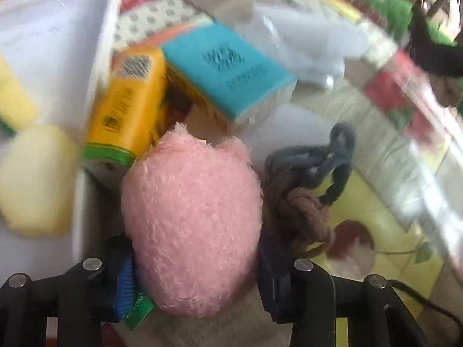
To reach the teal-topped box near (229, 70), the white box near (40, 19) would have to move horizontally in the image, toward the right.
Relative to the teal-topped box near (229, 70), the pale yellow sponge near (35, 181) is on the left in the image.
Sliding the pale yellow sponge near (35, 181) over to the white box near (40, 19) would move it in the image in this vertical direction: up.
In the camera's frame, moving the orange carton near (128, 103) to where the teal-topped box near (229, 70) is takes 49 millimeters to the right, 21 millimeters up and 16 millimeters forward.
